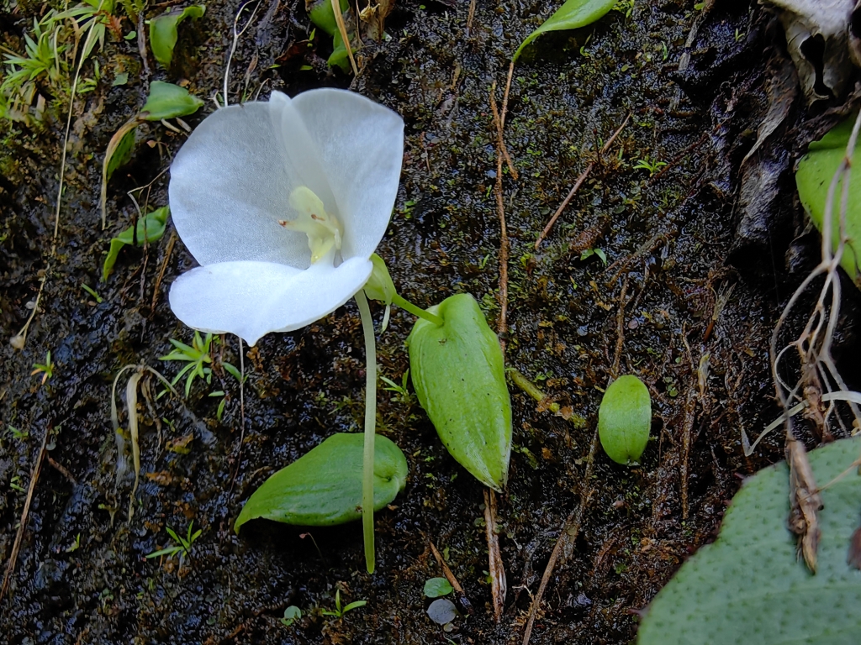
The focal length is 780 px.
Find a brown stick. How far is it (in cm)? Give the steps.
Location: (503, 230)
Endpoints: (495, 86), (503, 352)
Size in the image = √((503 − 495)² + (352 − 86)²) = 266 px
True size ≈ 7.0 cm
Depth = focal length × true size / size in the image = 780 × 7.0 / 266 = 20.5 cm
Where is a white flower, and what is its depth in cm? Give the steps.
Location: (282, 208)
Endpoints: (195, 328), (362, 97)
Size in the image = √((362 − 195)² + (328 − 97)²) = 285 px
True size ≈ 5.8 cm
Depth = focal length × true size / size in the image = 780 × 5.8 / 285 = 15.9 cm
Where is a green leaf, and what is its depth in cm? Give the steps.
Location: (465, 386)
Endpoints: (441, 303), (493, 488)
Size in the image = √((493 − 441)² + (488 − 303)²) = 192 px
True size ≈ 4.3 cm
Depth = focal length × true size / size in the image = 780 × 4.3 / 192 = 17.5 cm
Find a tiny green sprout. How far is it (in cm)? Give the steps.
Location: (625, 419)
Endpoints: (621, 464), (629, 374)
Size in the image = √((629 − 621)² + (464 − 374)²) = 90 px
True size ≈ 2.0 cm
Depth = focal length × true size / size in the image = 780 × 2.0 / 90 = 17.3 cm
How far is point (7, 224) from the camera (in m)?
0.245
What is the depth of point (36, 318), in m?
0.233
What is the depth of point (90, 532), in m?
0.202
